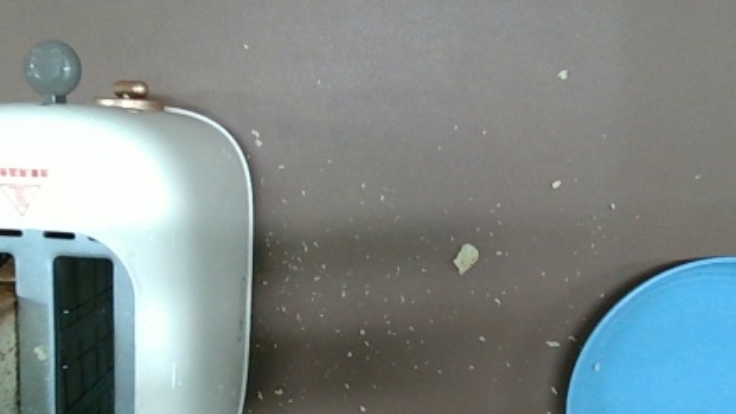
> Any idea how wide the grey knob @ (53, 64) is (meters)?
0.023 meters, roughly.
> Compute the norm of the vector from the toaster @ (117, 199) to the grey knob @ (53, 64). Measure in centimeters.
It's about 6.6 centimeters.
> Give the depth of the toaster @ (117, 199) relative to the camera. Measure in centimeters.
26.0 centimeters from the camera.
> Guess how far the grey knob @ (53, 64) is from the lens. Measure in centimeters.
I'd say 27.2 centimeters.
